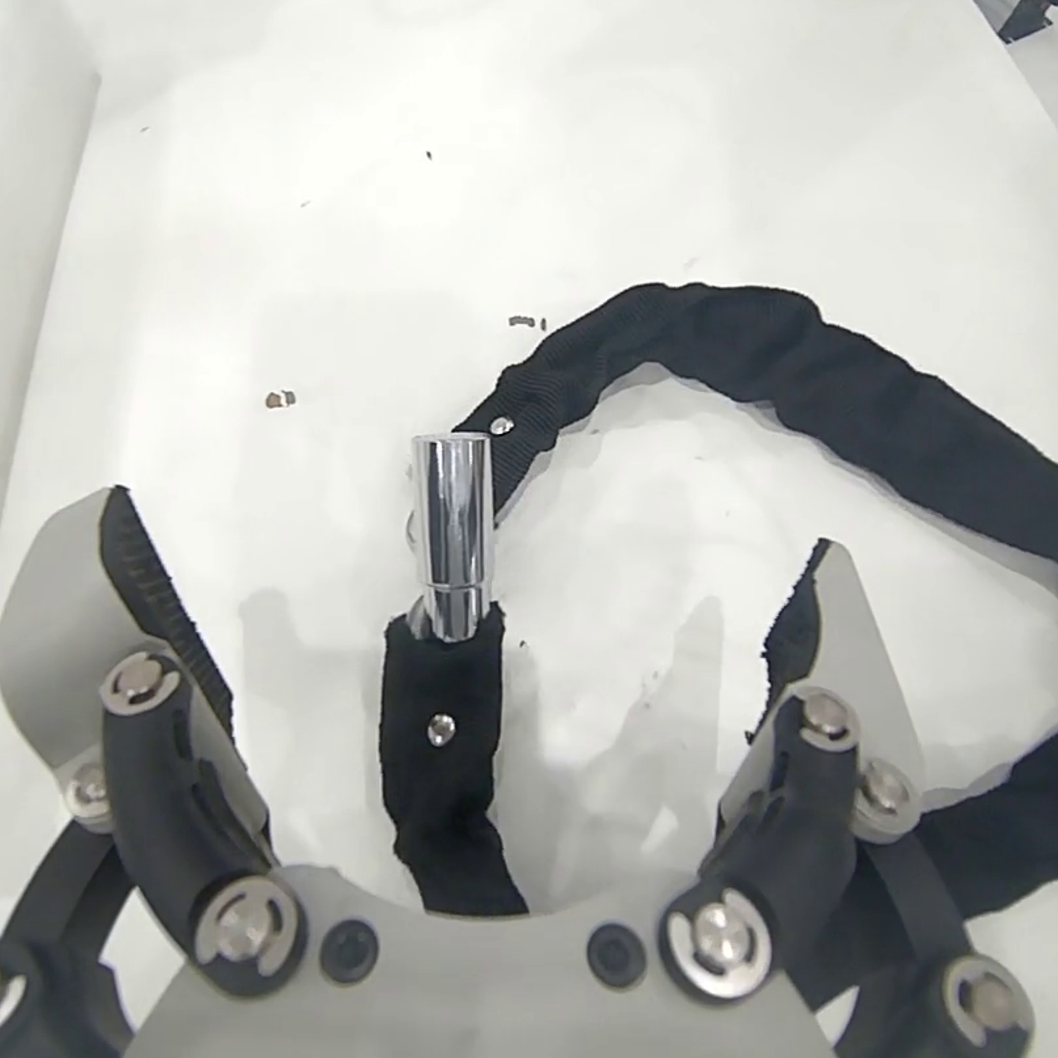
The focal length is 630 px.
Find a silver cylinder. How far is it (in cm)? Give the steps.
Pixel: (450, 464)
Edge pixels: (452, 434), (454, 640)
Size in the image = sqrt((454 - 452)^2 + (640 - 434)^2) = 206 px
Physical size ≈ 4.6 cm
Depth = focal length * physical size / size in the image = 630 * 4.6 / 206 = 14.1 cm
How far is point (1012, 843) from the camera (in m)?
0.132
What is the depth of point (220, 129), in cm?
23.1
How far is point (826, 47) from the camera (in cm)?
23.0
